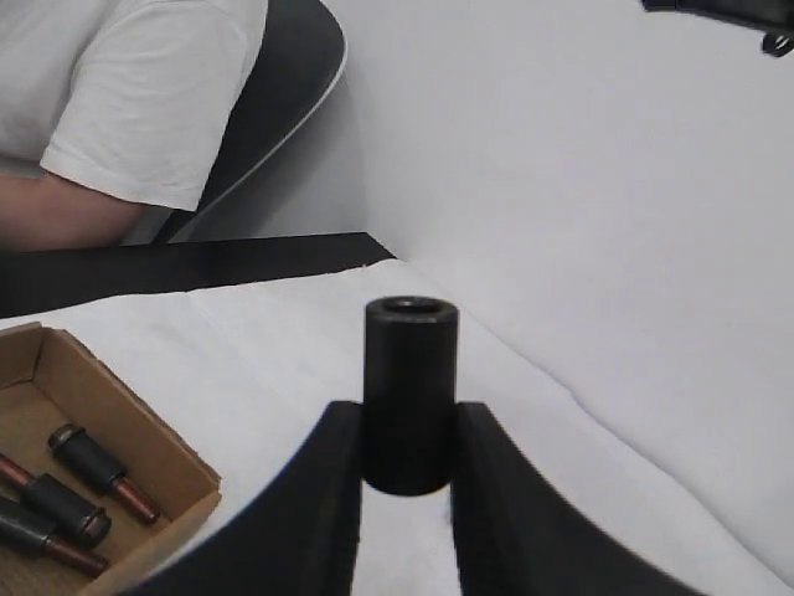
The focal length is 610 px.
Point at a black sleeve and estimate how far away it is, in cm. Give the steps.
Position in the image: (410, 391)
Edges: (406, 496), (412, 296)
Apparent size = √((412 - 406)² + (496 - 296)²) = 200 px
Actual size ≈ 3.6 cm
Depth = focal length × actual size / apparent size = 610 × 3.6 / 200 = 11.0 cm
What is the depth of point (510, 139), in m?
0.73
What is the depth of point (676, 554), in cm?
57.8
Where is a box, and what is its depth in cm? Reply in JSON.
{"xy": [138, 428], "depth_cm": 34.9}
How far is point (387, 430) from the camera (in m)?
0.11
